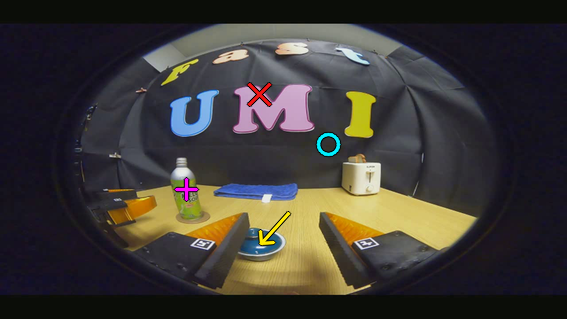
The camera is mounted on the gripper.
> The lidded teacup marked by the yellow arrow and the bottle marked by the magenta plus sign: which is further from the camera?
the bottle
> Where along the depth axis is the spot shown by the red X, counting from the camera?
588 mm
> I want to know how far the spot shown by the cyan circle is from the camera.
646 mm
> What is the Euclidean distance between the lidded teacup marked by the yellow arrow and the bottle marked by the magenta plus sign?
235 mm
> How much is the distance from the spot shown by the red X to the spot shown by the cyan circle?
426 mm
